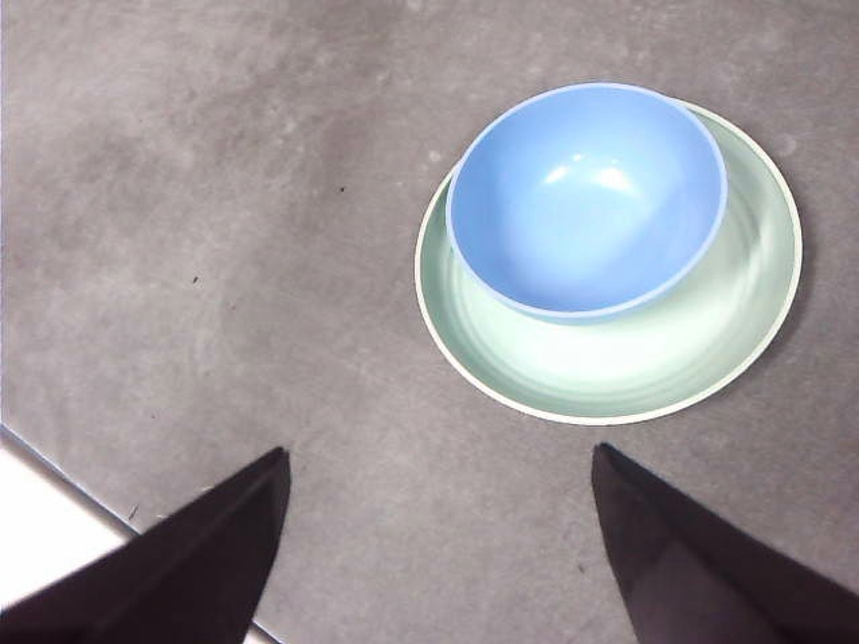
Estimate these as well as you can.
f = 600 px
Side of the plate @ 643,354 the gripper is on (as seen in the image): left
The answer for where the bowl @ 585,201 is vertically in the image relative to the plate @ 643,354 is up.
To be in the horizontal centre of the wrist-camera image, the bowl @ 585,201 would need to be nudged to the left.
